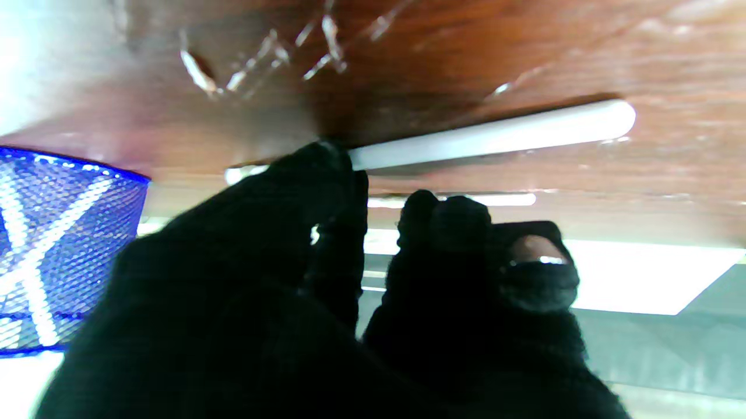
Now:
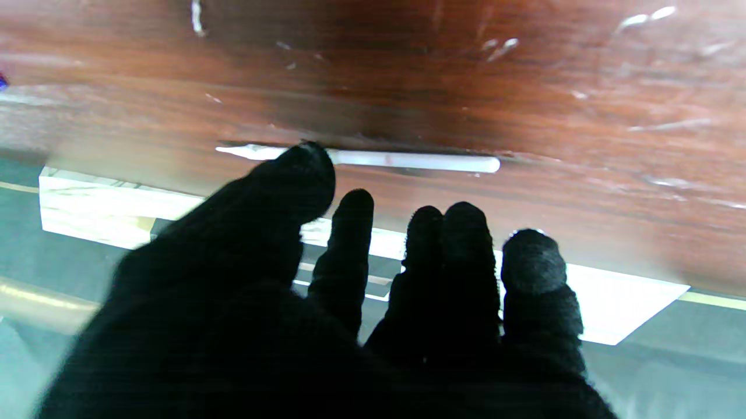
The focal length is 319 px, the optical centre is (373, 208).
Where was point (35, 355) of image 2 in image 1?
hidden
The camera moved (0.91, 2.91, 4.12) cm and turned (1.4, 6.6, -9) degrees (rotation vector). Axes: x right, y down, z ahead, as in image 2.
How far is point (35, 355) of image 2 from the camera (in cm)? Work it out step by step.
Same point in image 1: hidden, so can't triangulate
Depth by eye ≈ 44.3 cm
